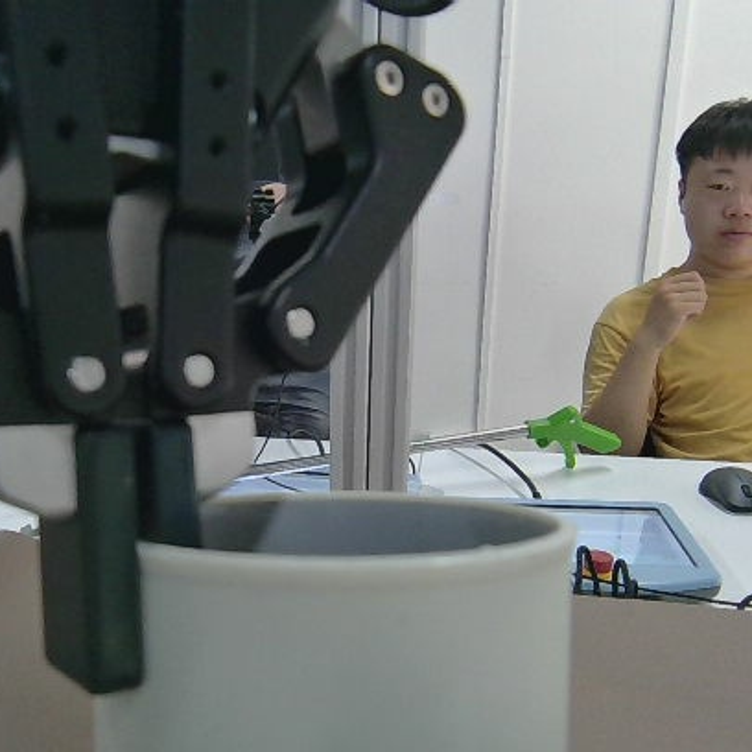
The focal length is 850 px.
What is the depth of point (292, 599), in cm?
12.1
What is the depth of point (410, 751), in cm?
12.4
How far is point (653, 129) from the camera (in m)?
2.276
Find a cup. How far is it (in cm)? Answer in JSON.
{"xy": [345, 717], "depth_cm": 12.2}
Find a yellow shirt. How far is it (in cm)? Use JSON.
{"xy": [751, 376], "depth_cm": 143.8}
